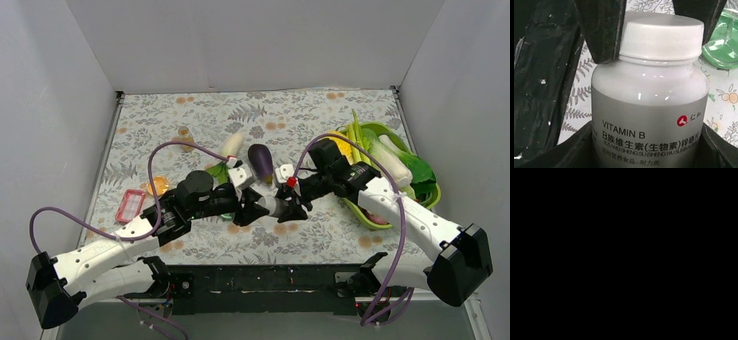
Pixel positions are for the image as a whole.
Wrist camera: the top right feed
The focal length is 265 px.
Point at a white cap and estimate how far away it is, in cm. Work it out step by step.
Pixel: (661, 39)
Edges: (622, 35), (702, 38)
Size in the image = sqrt((702 - 622)^2 + (38 - 35)^2) = 80 px
Actual size ≈ 3.0 cm
Depth = focal length * actual size / size in the image = 265 * 3.0 / 80 = 9.9 cm
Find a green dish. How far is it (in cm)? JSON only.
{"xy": [730, 42], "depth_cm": 33.1}
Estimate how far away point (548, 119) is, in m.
0.317
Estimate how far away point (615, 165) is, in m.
0.107
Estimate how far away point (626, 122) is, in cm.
9.8
